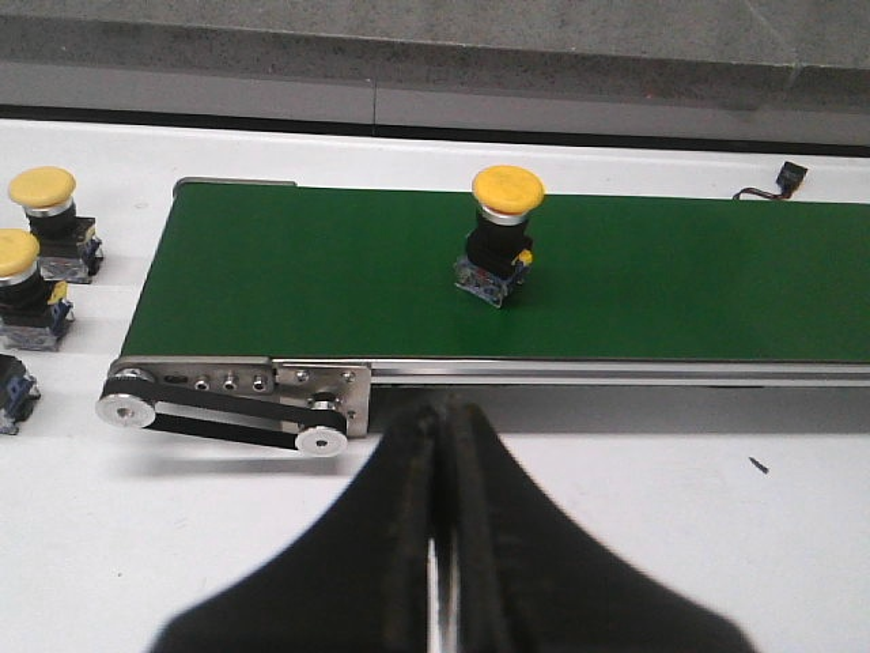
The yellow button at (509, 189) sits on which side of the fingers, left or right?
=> right
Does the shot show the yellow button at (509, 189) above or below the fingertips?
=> above
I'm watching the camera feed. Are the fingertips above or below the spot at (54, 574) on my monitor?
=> above
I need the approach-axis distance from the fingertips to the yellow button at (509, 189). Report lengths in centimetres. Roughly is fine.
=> 26 centimetres
